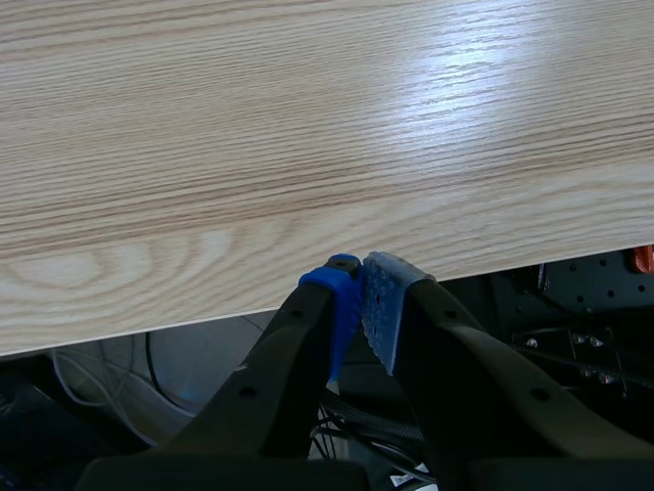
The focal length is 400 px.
Question: Not the pixel distance, the real one: how far is the table at (308, 154) from the surface at (322, 228) (millimeters)? No need to be exact.
Answer: 31

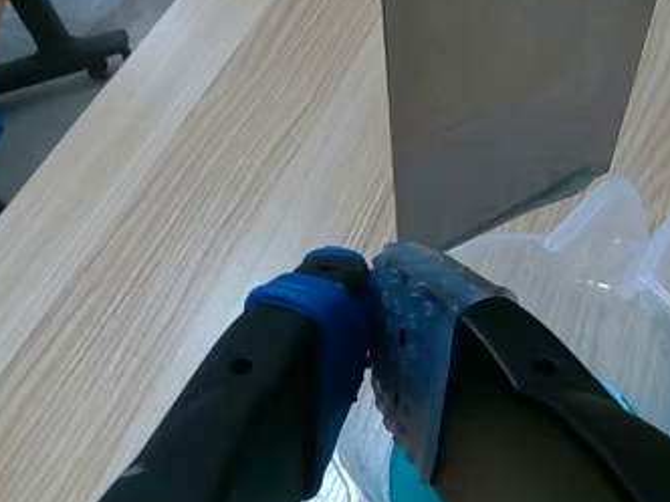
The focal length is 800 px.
Question: Not the pixel distance, the real one: how far is the surface at (253, 212) from the surface at (350, 303) (millimeters)? No need to be exact.
Answer: 269

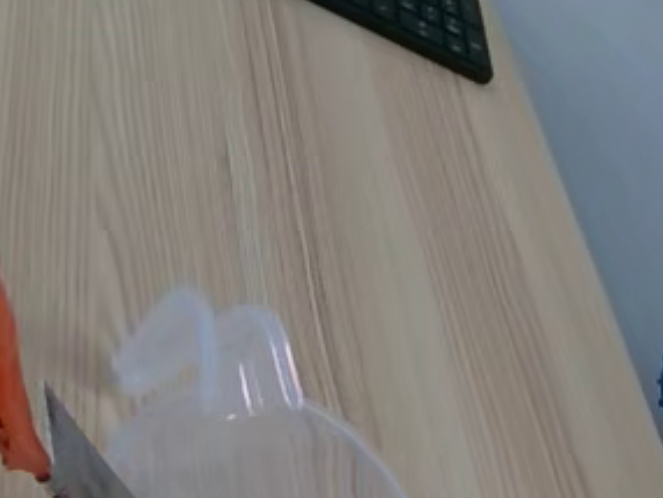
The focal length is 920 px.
Question: Not the pixel distance, the real one: how far is the surface at (512, 145) from the surface at (291, 31) (millimeters)? No need to be exact.
Answer: 165

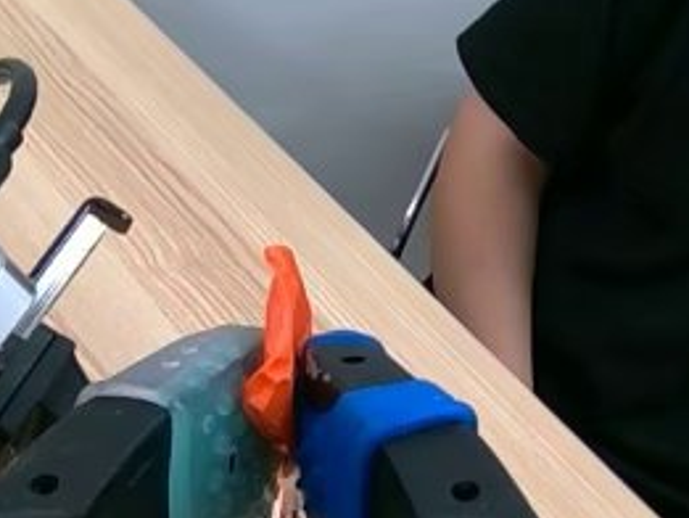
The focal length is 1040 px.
Question: Not the pixel distance, the real one: how far is the surface at (450, 223) from the surface at (85, 167) (millimeters)? No need to be exact.
Answer: 284

